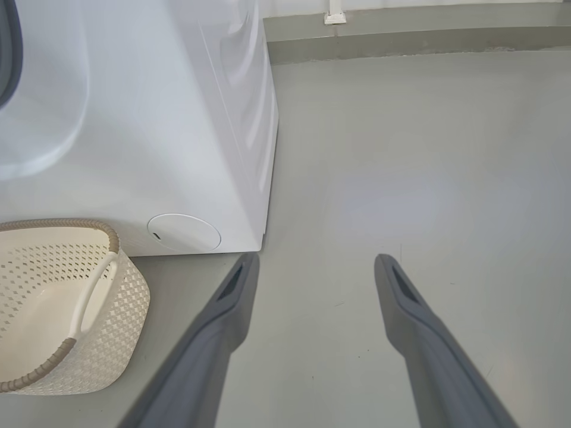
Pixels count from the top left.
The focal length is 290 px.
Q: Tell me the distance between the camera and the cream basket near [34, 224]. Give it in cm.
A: 42.6 cm
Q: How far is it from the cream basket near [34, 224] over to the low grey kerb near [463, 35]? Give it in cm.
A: 107.9 cm
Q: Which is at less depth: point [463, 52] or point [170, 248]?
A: Point [170, 248]
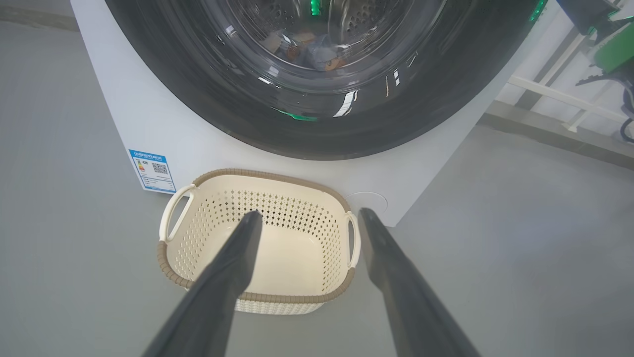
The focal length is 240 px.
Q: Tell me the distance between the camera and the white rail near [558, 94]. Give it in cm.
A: 118.0 cm
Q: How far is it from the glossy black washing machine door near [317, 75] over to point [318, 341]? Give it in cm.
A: 41.5 cm
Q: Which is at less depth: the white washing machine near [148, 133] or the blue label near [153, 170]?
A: The white washing machine
